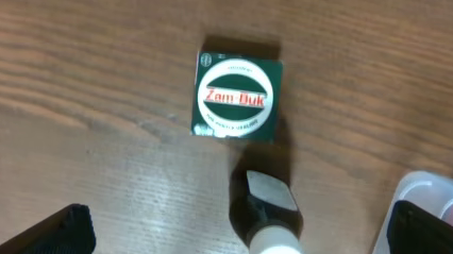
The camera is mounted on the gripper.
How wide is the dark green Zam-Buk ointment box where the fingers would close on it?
6.1 centimeters.

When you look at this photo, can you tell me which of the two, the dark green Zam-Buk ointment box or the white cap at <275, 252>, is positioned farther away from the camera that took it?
The dark green Zam-Buk ointment box.

